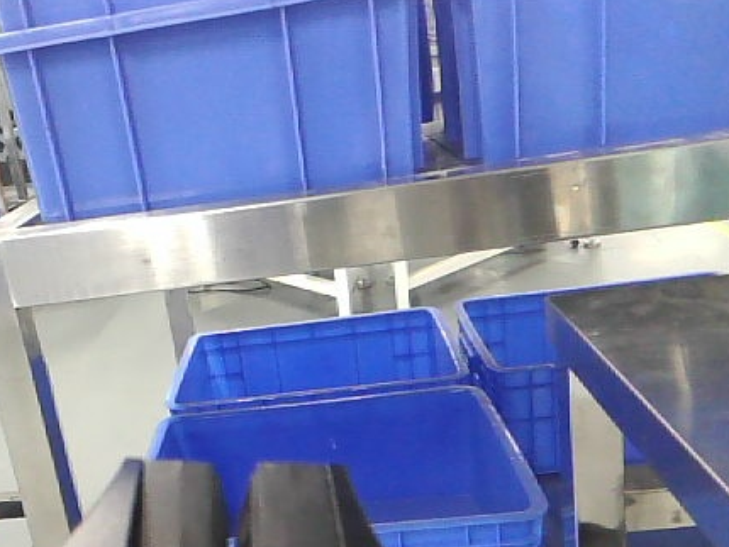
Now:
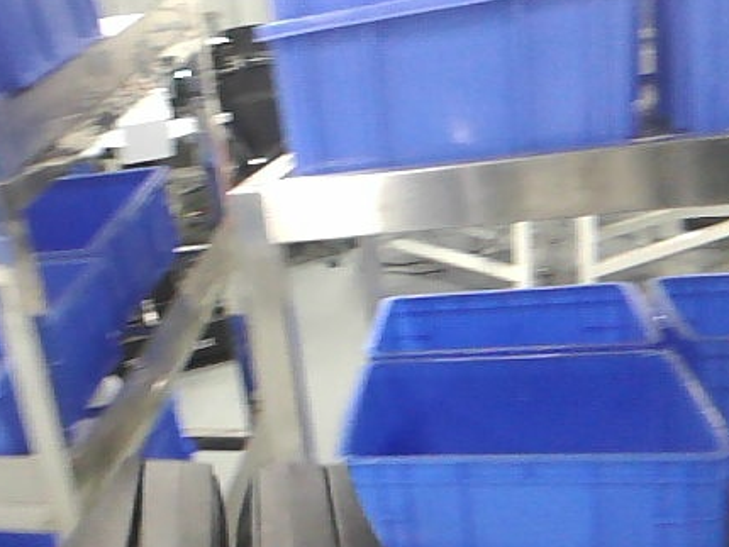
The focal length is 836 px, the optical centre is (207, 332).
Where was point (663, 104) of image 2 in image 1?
[451, 129]
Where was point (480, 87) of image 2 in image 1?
[250, 113]
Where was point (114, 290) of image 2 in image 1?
out of view
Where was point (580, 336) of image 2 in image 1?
[391, 366]
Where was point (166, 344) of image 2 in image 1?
out of view
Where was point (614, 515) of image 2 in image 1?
out of view
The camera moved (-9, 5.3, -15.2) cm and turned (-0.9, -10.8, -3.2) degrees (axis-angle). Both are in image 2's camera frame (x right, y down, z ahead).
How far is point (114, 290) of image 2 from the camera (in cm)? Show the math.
In image 1: out of view, so can't triangulate
Depth by eye ≈ 131.7 cm
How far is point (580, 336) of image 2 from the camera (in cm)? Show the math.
In image 1: (391, 366)
Lens distortion: small
With the camera's turn undone = (391, 366) rotated by (0.9, 10.8, 3.2) degrees = (563, 370)
Disparity in y = 370 - 336 = 34 px
Pixels from centre = 370 - 332 = 38 px
Depth = (focal length · move down - pixels from centre · move ahead) / disparity = (836 · 5.3 - 38 · (-15.2)) / 34 = (4430.8 - (-577.6)) / 34 = 5008.4 / 34 = 147.3 cm
